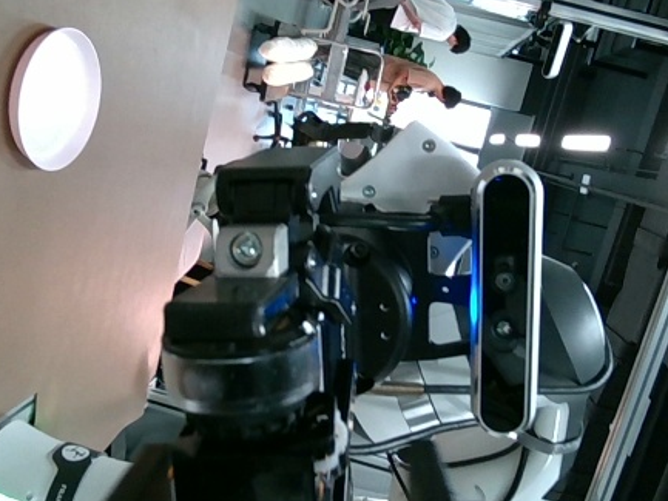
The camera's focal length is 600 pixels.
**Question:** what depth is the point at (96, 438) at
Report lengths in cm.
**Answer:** 124.7 centimeters

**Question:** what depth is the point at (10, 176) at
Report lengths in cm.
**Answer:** 72.1 centimeters

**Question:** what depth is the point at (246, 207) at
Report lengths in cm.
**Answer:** 17.1 centimeters

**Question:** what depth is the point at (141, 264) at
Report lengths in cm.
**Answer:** 124.5 centimeters

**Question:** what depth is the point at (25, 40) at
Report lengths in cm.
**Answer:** 67.8 centimeters

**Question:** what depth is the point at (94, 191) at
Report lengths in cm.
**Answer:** 95.2 centimeters

